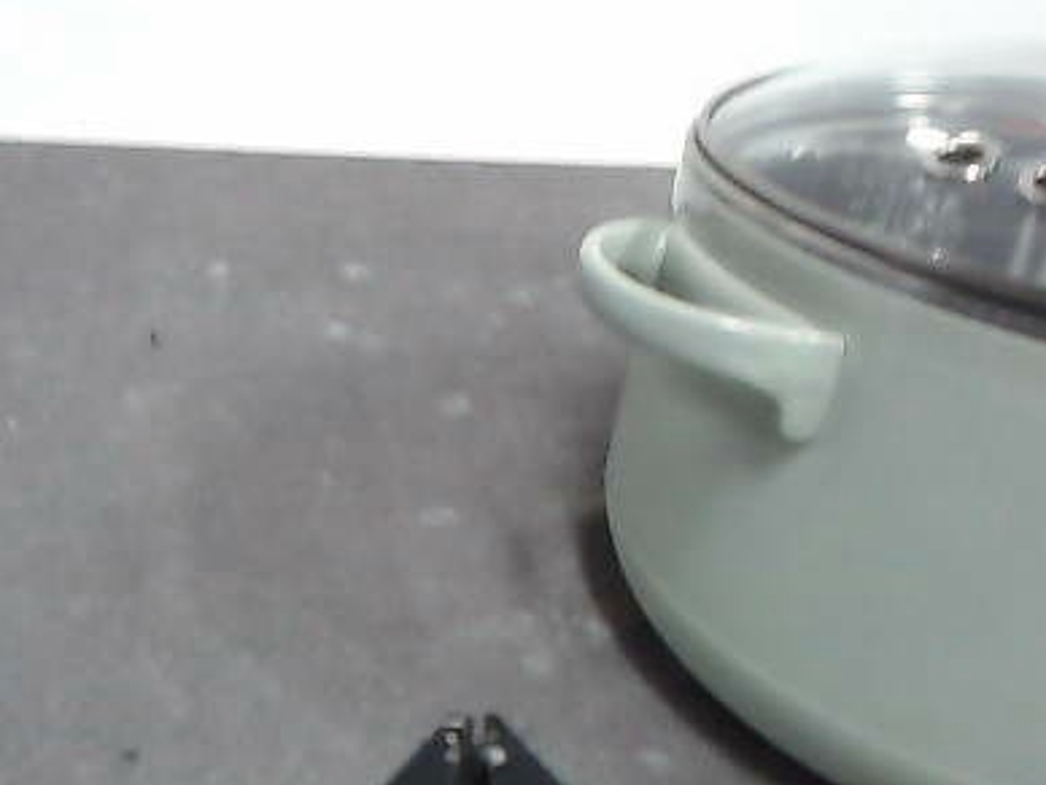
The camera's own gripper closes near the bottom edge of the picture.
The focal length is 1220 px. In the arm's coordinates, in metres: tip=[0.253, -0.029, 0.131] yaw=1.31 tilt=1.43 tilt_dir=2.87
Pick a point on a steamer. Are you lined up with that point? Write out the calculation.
Steamer: at (939, 532)
Going straight down, the gripper lands: below the picture
Gap right in the picture ≈ 0.097 m
Gap up in the picture ≈ 0.112 m
Picture right, in the arm's axes = (cos(yaw), sin(yaw)) = (cos(1.31), sin(1.31)) = (0.258, 0.966)
Picture up, in the arm's axes = (-sin(yaw), cos(yaw)) = (-0.966, 0.258)
Move = gap right × picture right + gap up × picture up = 0.097 × (0.258, 0.966) + 0.112 × (-0.966, 0.258) = (-0.083, 0.123) m
Goal = tip + move = (0.253, -0.029) + (-0.083, 0.123) = (0.170, 0.094) m
Length of the move = √((-0.083)² + 0.123²) = 0.148 m
Lined up (within 0.02 m)? 0.148 ≥ 0.02, so no
